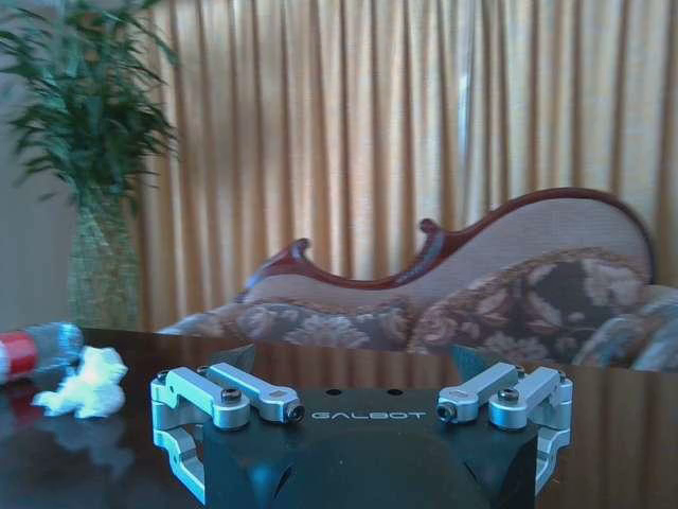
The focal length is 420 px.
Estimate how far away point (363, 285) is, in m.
1.798
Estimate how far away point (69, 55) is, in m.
1.932
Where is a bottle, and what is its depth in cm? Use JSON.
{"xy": [38, 347], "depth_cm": 52.4}
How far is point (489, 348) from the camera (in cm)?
135.1
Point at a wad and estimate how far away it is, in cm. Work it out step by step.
Pixel: (85, 385)
Edge pixels: (65, 414), (121, 359)
Size in pixels = sqrt((121 - 65)**2 + (414 - 359)**2) = 78 px
Actual size ~ 8.0 cm
Depth = focal length * actual size / size in pixels = 420 * 8.0 / 78 = 43.1 cm
